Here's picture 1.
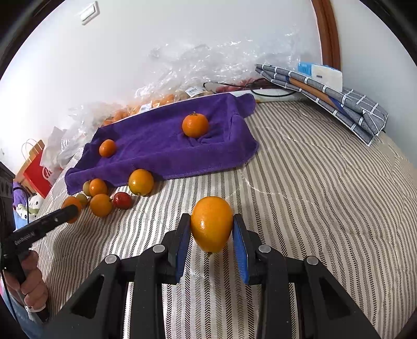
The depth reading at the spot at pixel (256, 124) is 0.265 metres.
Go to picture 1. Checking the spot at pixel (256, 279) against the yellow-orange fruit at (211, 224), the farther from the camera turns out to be the yellow-orange fruit at (211, 224).
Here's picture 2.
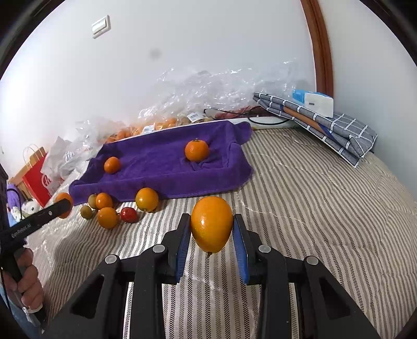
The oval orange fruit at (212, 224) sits 0.102 metres from the camera.
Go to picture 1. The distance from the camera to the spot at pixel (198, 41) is 0.369 metres.
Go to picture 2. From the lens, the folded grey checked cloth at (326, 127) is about 0.240 metres away.
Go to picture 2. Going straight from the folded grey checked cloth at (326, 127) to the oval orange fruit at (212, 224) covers 0.287 metres.
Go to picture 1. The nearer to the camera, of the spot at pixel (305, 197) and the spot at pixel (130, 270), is the spot at pixel (130, 270).
